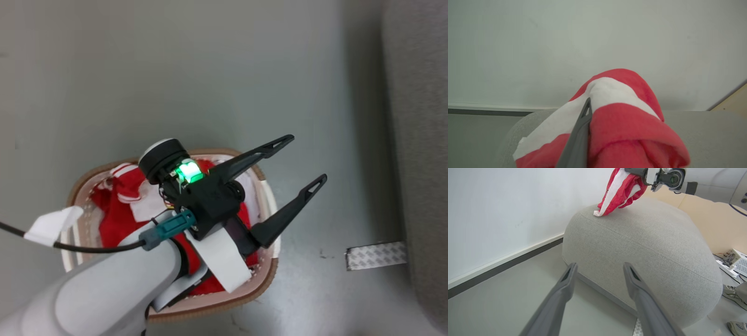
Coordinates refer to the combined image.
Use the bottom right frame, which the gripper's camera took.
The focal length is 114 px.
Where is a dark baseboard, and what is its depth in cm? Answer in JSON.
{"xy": [508, 265], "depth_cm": 51.0}
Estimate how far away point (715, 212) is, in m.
1.124
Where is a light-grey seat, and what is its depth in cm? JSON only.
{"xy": [646, 245], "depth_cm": 33.5}
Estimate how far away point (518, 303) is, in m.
0.417
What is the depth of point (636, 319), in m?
0.481
